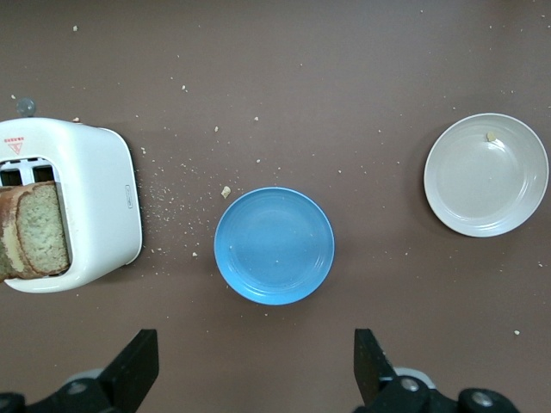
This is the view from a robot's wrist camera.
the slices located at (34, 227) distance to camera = 37 cm.
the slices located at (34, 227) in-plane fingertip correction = 26 cm left, 2 cm up.
